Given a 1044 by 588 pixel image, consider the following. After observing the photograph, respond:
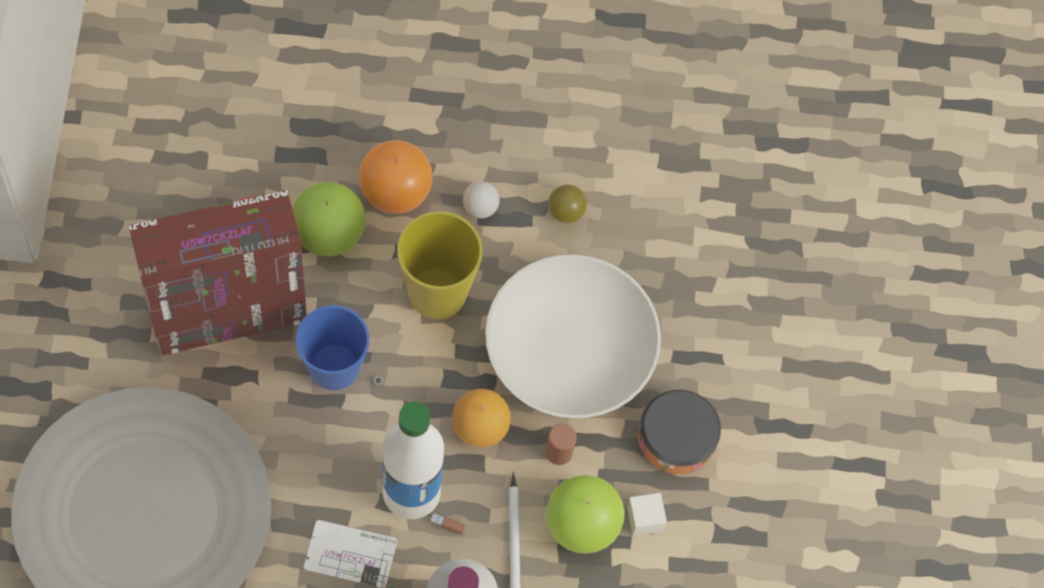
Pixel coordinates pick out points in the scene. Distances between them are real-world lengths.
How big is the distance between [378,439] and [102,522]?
0.970ft

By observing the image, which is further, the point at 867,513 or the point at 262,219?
the point at 867,513

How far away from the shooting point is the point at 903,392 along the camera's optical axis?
2.413 meters

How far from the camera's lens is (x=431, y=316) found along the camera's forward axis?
7.901 ft

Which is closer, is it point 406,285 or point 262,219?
point 262,219

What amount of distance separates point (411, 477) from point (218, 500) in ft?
0.780

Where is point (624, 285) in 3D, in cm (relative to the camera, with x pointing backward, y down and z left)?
(-240.5, -0.9, -11.0)

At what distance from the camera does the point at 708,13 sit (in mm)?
2581

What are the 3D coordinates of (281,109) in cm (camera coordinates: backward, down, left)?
(-250.2, -20.5, 26.8)

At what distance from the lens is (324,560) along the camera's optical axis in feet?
7.558

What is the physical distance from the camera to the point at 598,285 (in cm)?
241.8

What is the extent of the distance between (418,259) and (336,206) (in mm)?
105

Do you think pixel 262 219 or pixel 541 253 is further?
pixel 541 253

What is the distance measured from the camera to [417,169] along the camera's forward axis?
240.9 cm

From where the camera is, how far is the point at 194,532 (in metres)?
2.304

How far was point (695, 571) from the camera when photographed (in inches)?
91.43

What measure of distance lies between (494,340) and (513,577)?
25.2 cm
